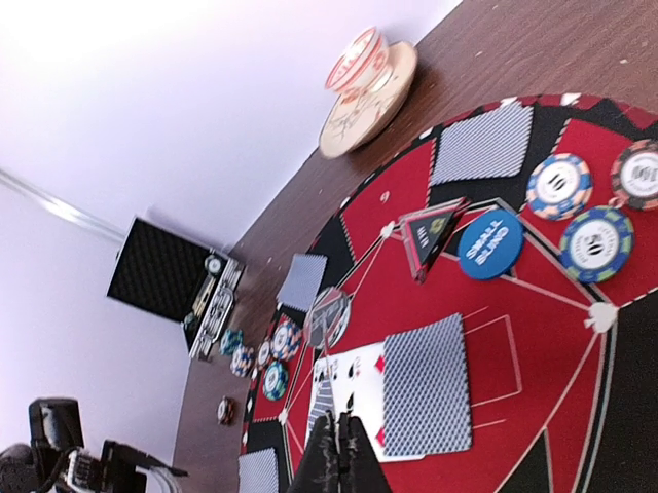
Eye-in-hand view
> In this picture, how far from the camera is point 446,377? Answer in inches. Answer in JSON.
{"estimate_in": 7.5}
> closer to camera: point 369,23 or point 378,336? Answer in JSON.
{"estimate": "point 378,336"}
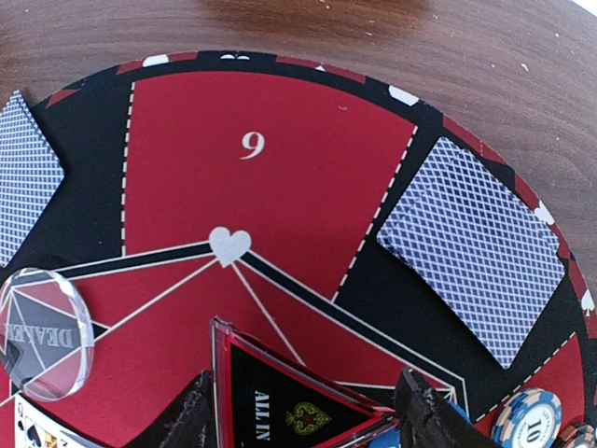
> In this picture, how far from the camera is point 59,35? Answer in inches. Answer in JSON.
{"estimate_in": 5.8}
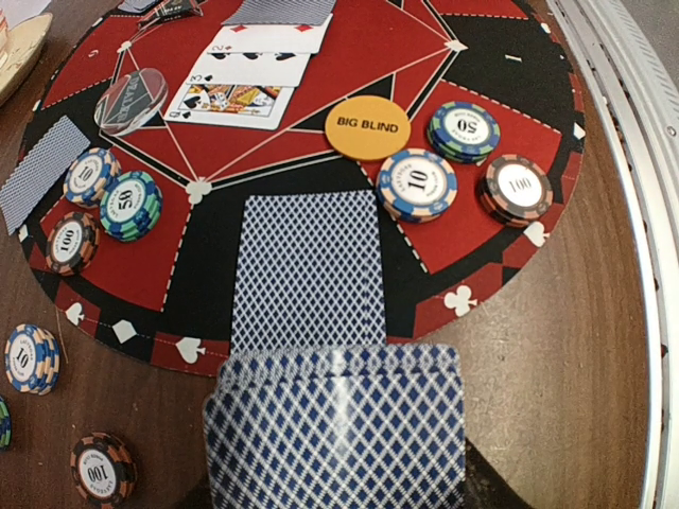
> In this picture, how far from the camera is point 281,461? Answer in inches. Answer in JSON.
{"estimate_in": 2.5}
